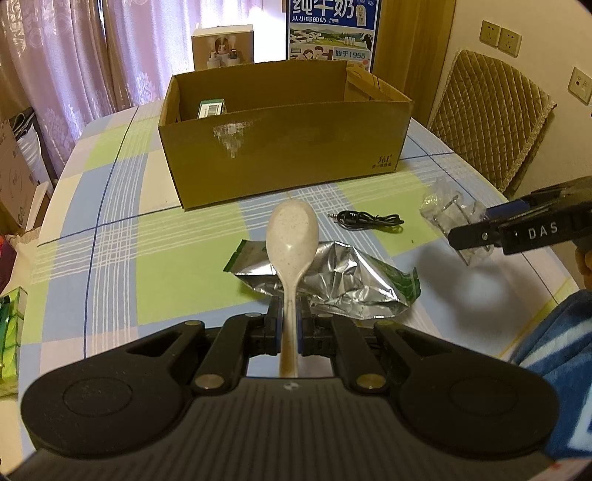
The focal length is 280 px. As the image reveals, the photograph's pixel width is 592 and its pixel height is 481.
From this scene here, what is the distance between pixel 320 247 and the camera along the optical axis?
251mm

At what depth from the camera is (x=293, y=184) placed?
1.238 ft

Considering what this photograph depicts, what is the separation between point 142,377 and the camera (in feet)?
0.181

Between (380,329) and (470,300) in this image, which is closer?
(380,329)

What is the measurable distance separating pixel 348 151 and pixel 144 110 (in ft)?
1.745

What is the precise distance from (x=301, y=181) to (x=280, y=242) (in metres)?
0.235

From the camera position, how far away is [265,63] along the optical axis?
16.24 inches

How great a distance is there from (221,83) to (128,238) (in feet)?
0.988

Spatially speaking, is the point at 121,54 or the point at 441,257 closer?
the point at 441,257

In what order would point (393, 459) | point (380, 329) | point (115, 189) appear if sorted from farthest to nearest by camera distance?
1. point (115, 189)
2. point (380, 329)
3. point (393, 459)

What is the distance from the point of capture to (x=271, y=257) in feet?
0.508

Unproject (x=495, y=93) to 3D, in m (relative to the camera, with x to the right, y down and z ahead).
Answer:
(0.662, -0.464, 0.623)

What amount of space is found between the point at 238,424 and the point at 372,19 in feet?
2.408

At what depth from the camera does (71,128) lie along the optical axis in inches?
42.36

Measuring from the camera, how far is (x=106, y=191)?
37.3cm

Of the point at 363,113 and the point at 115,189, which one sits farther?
the point at 115,189

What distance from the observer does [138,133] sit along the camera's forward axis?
1.632 ft

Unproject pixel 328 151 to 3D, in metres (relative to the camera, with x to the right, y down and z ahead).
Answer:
(0.048, -0.110, 0.351)

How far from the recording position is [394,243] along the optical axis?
1.055 ft

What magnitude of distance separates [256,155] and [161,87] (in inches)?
52.46

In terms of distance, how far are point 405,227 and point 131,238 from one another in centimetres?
35.8

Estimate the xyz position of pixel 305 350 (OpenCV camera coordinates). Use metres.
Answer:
(0.005, 0.044, 0.099)

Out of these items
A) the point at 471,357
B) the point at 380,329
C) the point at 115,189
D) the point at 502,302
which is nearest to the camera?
the point at 471,357
